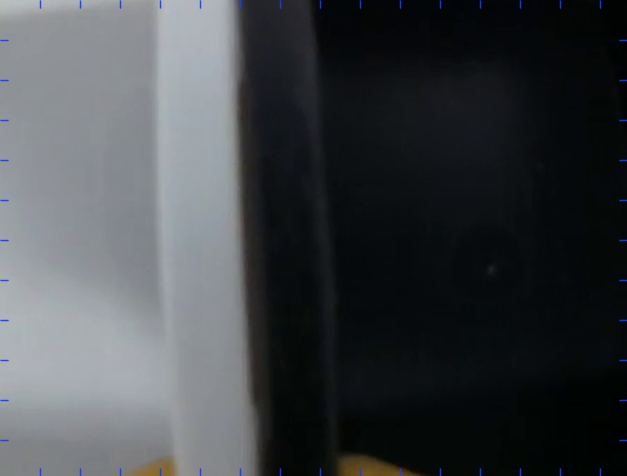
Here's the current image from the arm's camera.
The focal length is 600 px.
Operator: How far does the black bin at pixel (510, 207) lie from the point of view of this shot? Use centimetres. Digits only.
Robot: 15.6
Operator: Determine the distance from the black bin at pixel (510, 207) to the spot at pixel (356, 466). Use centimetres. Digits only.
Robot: 9.4
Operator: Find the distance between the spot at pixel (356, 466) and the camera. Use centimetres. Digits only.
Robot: 8.6
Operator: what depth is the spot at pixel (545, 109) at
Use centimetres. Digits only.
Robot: 15.8
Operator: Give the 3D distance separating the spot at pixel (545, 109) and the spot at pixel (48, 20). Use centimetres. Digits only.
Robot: 14.5
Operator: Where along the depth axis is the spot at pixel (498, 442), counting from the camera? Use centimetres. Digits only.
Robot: 15.3
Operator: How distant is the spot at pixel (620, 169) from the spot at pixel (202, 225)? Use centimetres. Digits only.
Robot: 14.2
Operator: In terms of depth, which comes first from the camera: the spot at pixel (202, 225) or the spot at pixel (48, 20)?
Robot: spot at pixel (202, 225)
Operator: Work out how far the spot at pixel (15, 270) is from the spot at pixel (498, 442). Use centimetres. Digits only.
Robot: 14.1
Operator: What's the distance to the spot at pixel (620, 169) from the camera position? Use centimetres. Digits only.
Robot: 15.9
